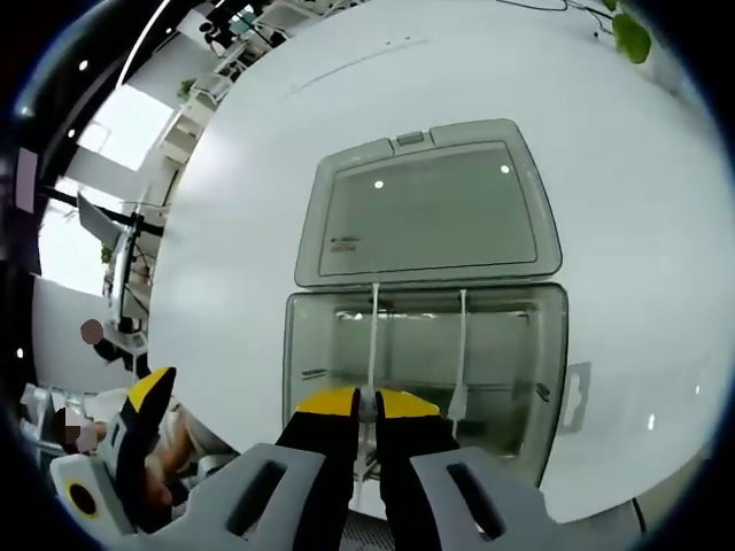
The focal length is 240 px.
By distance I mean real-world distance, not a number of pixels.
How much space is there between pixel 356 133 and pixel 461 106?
0.11 m

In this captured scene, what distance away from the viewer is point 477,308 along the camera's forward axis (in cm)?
14.1

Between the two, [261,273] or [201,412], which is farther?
[201,412]

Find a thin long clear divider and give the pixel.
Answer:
[373, 327]

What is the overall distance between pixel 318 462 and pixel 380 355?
0.366 ft

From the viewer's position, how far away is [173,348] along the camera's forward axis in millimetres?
334

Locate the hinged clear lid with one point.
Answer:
(425, 206)

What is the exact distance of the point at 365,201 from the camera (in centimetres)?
16.6

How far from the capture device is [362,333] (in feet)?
0.57

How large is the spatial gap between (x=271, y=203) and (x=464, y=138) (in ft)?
0.71

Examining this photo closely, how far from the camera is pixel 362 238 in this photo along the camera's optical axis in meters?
0.16

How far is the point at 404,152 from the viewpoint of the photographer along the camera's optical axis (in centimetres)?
15.9

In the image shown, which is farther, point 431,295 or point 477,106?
point 477,106

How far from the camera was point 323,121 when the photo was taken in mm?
255

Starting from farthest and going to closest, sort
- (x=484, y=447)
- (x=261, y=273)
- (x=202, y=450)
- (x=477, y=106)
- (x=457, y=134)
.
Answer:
(x=202, y=450) → (x=261, y=273) → (x=477, y=106) → (x=457, y=134) → (x=484, y=447)

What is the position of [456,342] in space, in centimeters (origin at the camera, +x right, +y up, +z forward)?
(5.6, -3.9, 14.4)

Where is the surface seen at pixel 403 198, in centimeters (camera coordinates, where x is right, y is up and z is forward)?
(2.3, 5.5, 15.3)

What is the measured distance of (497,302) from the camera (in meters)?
0.14

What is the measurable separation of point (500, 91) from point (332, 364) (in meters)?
0.30
